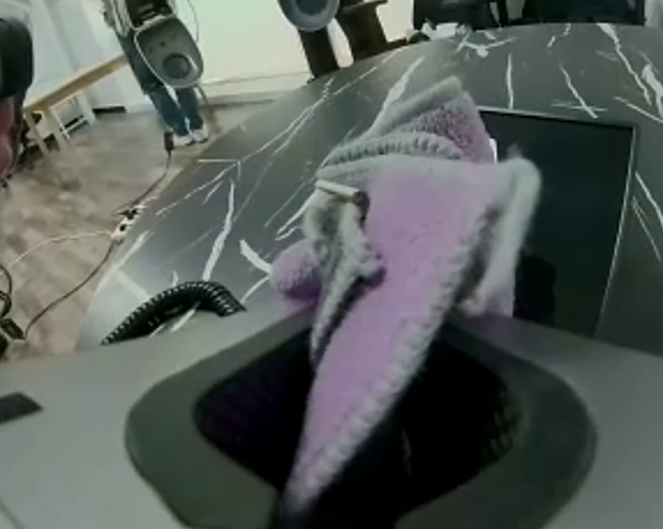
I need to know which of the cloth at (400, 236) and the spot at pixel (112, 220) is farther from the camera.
The more distant is the spot at pixel (112, 220).
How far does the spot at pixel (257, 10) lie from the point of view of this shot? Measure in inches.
Estimated at 83.4 inches.
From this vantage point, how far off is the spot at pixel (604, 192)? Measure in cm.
Approximately 10.3 centimeters.
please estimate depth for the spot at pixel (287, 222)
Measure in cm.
28.8 centimeters from the camera.
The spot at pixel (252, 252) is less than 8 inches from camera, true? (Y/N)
N.
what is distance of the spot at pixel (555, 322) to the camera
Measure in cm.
10.8 centimeters.
